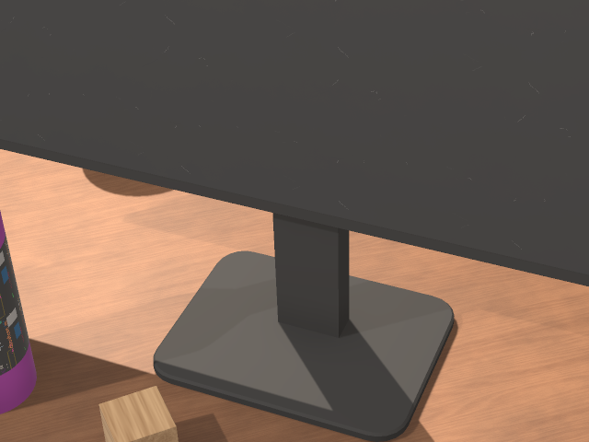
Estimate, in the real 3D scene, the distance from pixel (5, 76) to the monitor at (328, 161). The Euclidean distance from pixel (5, 76) to the monitor at (328, 161) measures 0.276 m.
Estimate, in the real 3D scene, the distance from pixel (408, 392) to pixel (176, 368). The Euclidean distance from pixel (408, 392) to pixel (176, 368) measures 0.189 m.
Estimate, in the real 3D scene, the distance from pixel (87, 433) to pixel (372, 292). The Euclidean distance from pixel (87, 433) to pixel (372, 292) measures 0.273 m.
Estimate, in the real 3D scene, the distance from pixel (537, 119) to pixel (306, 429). The Euclidean distance from pixel (537, 119) to pixel (306, 429) measures 0.312 m.
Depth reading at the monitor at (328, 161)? The camera is separated from the monitor at (328, 161) by 0.911 m.
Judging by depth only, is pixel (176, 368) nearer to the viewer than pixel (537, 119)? No.
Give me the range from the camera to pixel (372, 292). In this image, the depth of pixel (372, 292) is roughly 1.077 m.
